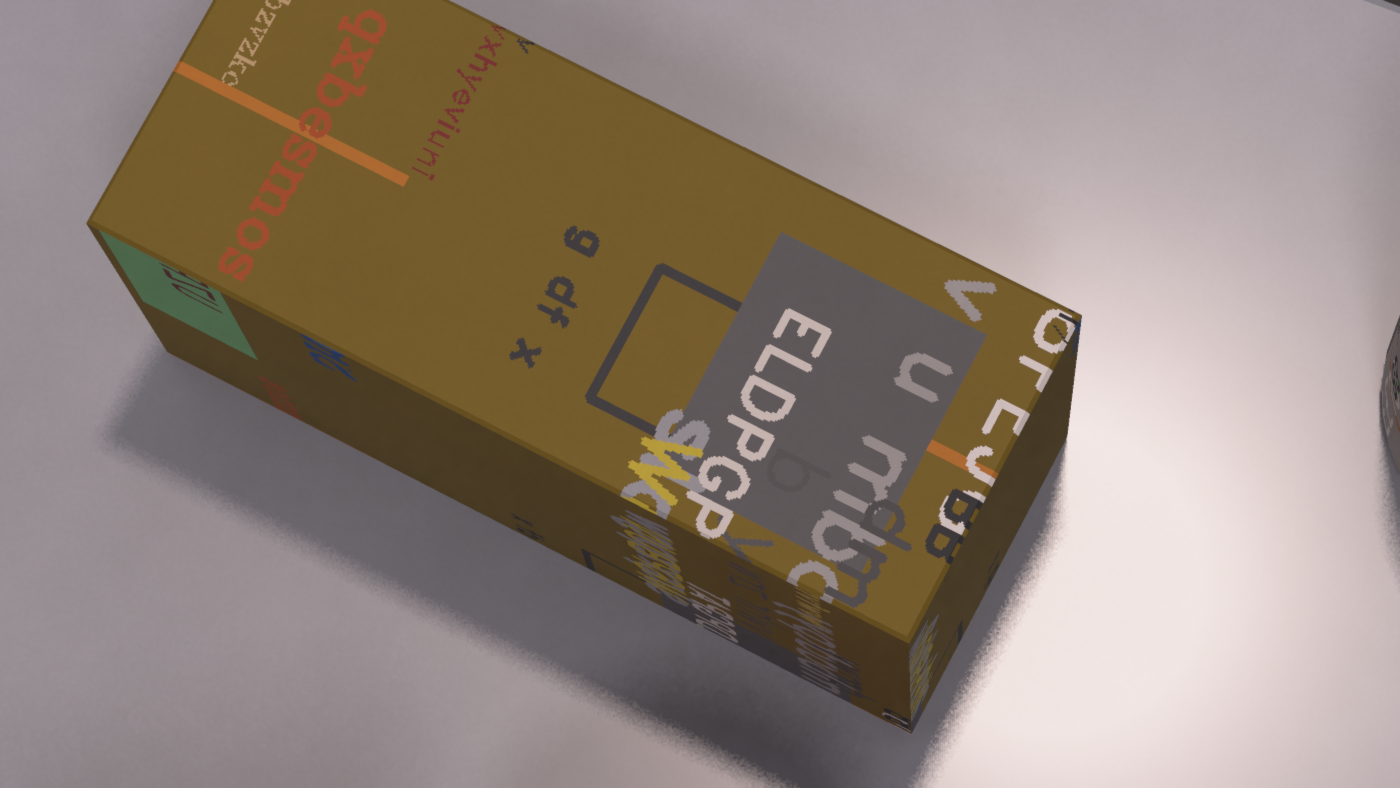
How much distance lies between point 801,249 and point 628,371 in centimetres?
3.6

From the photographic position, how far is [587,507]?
2.823ft

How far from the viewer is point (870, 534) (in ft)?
2.72

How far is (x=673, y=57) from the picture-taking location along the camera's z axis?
3.109 ft

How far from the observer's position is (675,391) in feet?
2.74

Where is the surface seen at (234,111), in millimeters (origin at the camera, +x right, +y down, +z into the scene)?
(-79, -48, 850)

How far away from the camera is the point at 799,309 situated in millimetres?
838

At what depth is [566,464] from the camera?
834 mm

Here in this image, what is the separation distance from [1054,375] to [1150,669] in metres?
0.10

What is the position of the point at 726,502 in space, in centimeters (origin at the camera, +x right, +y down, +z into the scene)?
(0.4, 1.8, 83.1)

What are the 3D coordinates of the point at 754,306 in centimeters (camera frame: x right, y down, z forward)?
(0.9, -1.5, 83.8)

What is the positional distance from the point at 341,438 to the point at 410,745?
0.06 m

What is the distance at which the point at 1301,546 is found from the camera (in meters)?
0.92

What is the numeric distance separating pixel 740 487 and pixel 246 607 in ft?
0.44

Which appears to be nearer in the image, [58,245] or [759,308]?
[759,308]

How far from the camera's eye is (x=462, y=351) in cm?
83.9

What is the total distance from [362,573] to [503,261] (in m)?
0.11

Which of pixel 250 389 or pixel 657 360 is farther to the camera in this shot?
pixel 250 389

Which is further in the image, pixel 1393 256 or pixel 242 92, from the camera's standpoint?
pixel 1393 256

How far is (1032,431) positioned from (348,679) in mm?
148

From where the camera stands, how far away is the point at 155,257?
2.775 ft
